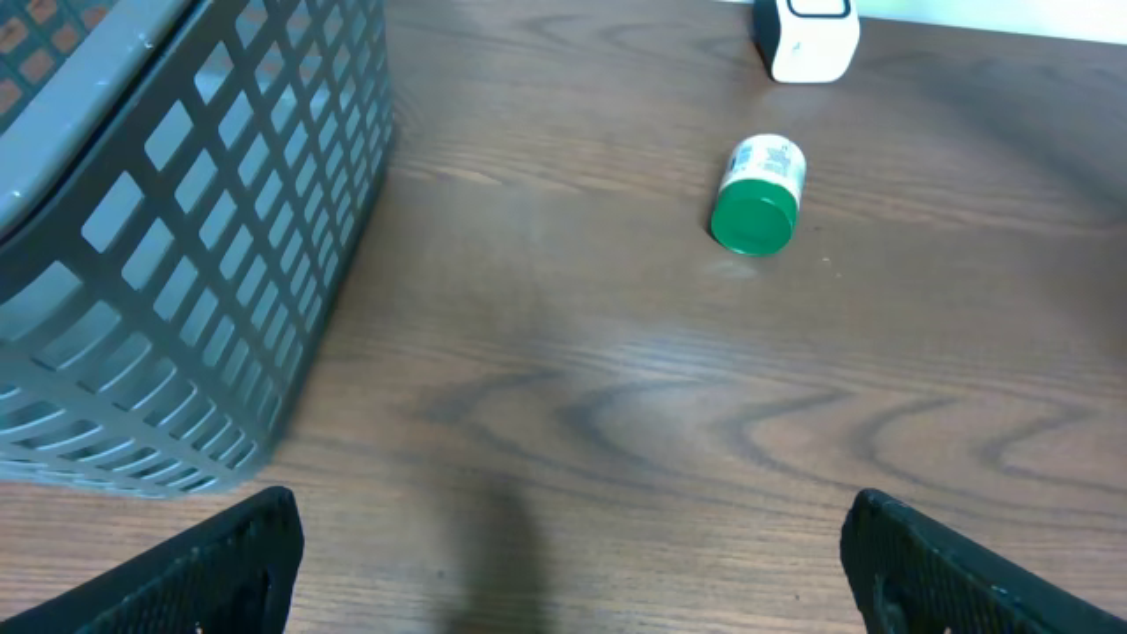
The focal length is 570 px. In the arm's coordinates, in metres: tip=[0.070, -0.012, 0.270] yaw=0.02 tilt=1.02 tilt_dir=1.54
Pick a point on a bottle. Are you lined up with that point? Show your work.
Bottle: at (761, 184)
Going straight down, the gripper lands at: (523, 632)
Error right in the picture ≈ 0.172 m
Error up in the picture ≈ 0.308 m
Picture right, in the arm's axes = (cos(yaw), sin(yaw)) = (cos(0.02), sin(0.02)) = (1.000, 0.020)
Picture up, in the arm's axes = (-sin(yaw), cos(yaw)) = (-0.020, 1.000)
Move = error right × picture right + error up × picture up = 0.172 × (1.000, 0.020) + 0.308 × (-0.020, 1.000) = (0.166, 0.311) m
Target = tip + move = (0.070, -0.012) + (0.166, 0.311) = (0.236, 0.299) m
Length of the move = √(0.166² + 0.311²) = 0.353 m
Lined up (within 0.02 m)? 0.353 ≥ 0.02, so no
